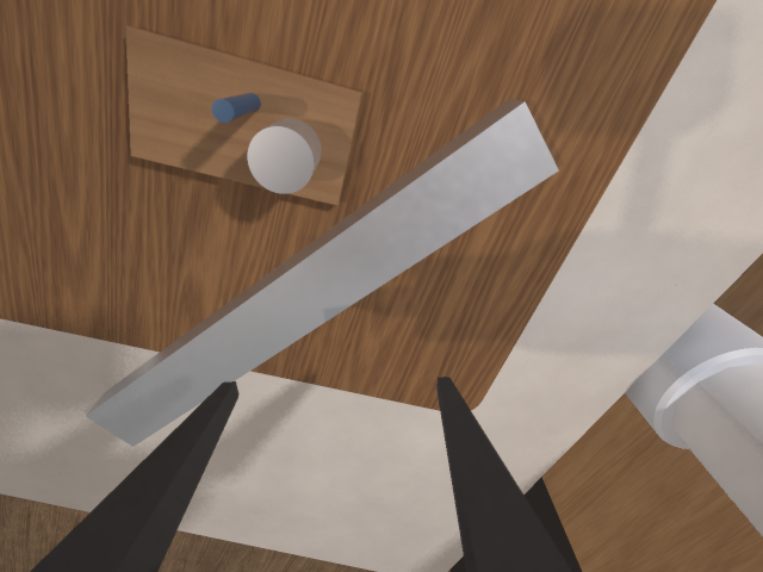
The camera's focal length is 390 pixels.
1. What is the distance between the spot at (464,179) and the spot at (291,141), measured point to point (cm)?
7.7
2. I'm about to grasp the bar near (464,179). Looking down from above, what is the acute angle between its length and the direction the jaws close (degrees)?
34
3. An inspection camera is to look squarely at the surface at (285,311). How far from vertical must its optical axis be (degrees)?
0
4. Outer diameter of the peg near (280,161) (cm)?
2.6
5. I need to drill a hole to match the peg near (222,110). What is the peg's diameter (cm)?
0.8
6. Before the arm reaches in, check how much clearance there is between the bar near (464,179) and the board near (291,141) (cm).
0.9
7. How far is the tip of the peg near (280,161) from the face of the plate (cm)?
2.8
